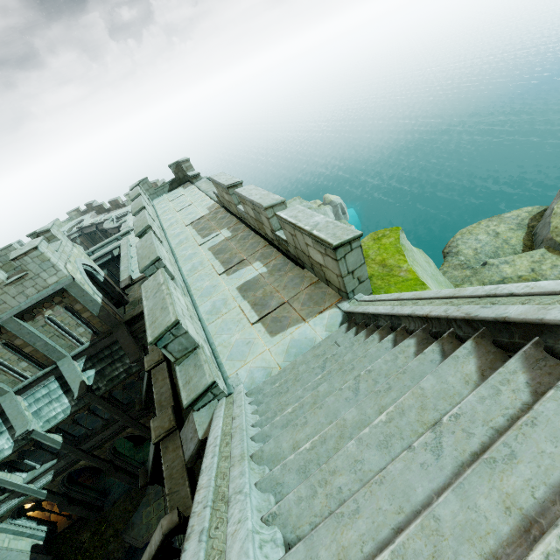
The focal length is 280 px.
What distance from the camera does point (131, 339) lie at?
15.8 metres

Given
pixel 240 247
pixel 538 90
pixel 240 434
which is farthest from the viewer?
pixel 538 90

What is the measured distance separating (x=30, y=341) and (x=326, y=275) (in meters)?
16.4

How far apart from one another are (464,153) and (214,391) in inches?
3456

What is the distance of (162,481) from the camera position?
10633 millimetres

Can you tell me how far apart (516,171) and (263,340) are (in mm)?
64470

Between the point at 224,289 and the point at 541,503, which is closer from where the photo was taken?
the point at 541,503

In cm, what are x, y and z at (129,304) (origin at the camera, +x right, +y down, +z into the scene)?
(-1004, 161, 1873)

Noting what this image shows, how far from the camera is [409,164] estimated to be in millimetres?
75438

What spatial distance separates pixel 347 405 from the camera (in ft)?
8.88

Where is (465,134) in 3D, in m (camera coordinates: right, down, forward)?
(50.30, -39.41, 75.75)

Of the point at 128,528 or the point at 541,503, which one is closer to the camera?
the point at 541,503

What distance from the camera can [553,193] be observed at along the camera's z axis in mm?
47000

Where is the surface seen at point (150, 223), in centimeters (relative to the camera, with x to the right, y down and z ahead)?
(-449, -195, 967)

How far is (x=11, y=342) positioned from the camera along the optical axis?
14102mm

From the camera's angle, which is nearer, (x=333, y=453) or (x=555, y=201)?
(x=333, y=453)

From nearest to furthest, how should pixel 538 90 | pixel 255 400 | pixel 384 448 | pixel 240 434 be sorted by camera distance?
1. pixel 384 448
2. pixel 240 434
3. pixel 255 400
4. pixel 538 90

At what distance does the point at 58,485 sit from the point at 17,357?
9.23 metres

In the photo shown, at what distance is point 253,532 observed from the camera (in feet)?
5.70

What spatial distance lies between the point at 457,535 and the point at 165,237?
12420mm

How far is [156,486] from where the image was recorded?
19.7 meters

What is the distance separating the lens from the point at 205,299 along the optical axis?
7383 millimetres

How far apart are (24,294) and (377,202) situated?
57.2m
